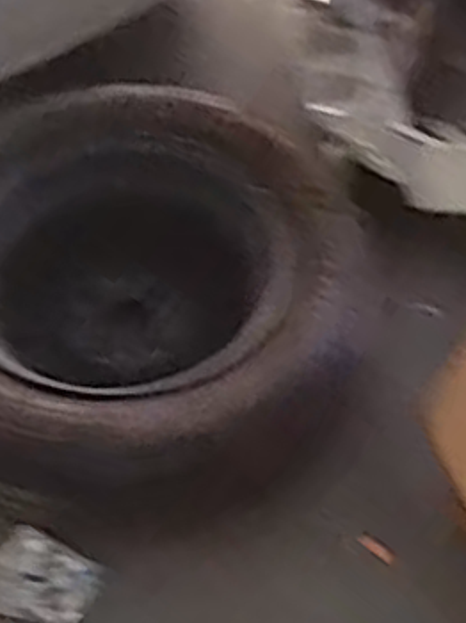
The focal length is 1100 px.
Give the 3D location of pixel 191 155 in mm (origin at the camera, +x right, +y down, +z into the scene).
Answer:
(-47, -172, 1251)

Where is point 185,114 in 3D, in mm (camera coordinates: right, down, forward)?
(-53, -216, 1251)

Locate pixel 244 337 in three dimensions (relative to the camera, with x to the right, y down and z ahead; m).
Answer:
(0.011, 0.025, 1.055)

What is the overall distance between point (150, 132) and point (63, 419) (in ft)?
1.244

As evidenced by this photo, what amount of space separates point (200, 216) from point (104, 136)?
0.452ft

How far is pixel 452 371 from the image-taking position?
2.974ft

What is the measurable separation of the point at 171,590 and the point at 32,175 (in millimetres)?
486

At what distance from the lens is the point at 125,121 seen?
124.6cm

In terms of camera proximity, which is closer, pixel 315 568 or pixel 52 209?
pixel 315 568

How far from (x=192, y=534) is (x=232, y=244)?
33.6cm

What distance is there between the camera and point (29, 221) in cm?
122.3

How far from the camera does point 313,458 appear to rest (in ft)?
3.649

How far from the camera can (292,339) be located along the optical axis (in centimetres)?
105.0

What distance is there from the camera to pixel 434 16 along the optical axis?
4.894 feet

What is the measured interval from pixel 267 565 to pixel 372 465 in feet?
0.473

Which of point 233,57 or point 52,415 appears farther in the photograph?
point 233,57

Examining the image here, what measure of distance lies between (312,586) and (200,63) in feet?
2.404

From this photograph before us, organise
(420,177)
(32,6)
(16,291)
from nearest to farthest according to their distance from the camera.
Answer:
(420,177), (16,291), (32,6)

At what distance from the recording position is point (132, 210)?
1.244 m

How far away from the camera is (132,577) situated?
3.468 ft

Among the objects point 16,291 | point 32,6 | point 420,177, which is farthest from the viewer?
point 32,6

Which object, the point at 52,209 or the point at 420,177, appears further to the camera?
the point at 52,209

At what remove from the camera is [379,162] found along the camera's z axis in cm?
120.0
